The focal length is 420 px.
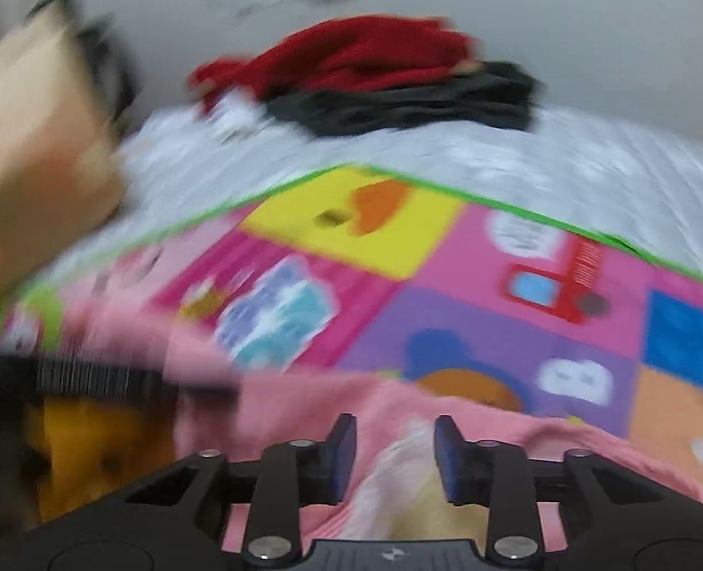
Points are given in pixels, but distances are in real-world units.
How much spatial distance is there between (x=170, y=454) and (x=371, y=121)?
2.079 feet

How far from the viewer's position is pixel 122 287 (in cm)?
38.2

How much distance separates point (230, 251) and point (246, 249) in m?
0.02

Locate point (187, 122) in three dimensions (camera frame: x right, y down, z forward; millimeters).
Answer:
(-413, -408, 929)

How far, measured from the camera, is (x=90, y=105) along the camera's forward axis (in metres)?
0.48

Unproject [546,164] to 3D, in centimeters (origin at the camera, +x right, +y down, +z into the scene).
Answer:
(28.6, -18.9, 56.1)

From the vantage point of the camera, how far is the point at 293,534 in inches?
2.32

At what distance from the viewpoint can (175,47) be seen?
4.294ft

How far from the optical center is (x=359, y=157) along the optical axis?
1.969 ft

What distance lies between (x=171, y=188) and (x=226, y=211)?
187 mm

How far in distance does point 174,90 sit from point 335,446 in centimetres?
170.4

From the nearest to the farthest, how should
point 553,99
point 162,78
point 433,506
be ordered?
point 433,506 < point 553,99 < point 162,78

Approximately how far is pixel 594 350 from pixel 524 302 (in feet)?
0.23

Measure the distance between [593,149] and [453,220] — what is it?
433 millimetres

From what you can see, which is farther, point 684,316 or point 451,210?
point 451,210

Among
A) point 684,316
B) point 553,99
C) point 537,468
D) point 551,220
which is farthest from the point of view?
point 553,99

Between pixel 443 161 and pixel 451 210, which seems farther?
pixel 443 161

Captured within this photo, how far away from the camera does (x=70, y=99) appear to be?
1.457 ft

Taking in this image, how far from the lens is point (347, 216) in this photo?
16.93 inches

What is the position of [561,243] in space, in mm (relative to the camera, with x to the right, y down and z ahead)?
(196, -43, 359)

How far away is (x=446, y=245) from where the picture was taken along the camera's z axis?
37.6cm

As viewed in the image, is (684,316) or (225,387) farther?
(684,316)

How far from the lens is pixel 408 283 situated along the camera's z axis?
34.1 cm
